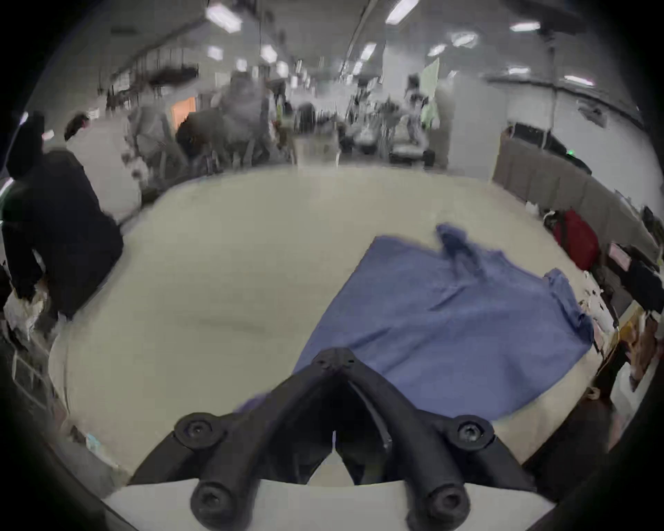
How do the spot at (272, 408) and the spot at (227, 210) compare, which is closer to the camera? The spot at (272, 408) is in front.
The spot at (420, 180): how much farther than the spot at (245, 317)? The spot at (420, 180) is 48.7 centimeters farther back.
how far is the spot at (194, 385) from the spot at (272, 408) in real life Around 21.4 centimeters, point to point.
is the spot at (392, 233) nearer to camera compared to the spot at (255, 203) Yes.
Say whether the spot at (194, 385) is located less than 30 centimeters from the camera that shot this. Yes.
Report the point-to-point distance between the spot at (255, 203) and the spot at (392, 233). Roughly 41.5 centimeters in a straight line.
